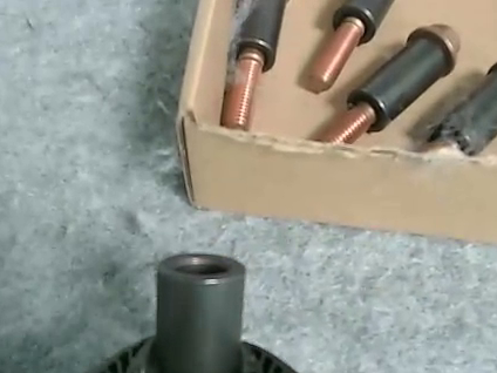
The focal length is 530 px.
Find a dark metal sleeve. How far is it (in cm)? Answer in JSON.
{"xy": [196, 350], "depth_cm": 10.9}
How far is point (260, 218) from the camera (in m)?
0.180
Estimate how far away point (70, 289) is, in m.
0.169
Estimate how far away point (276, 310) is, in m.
0.166
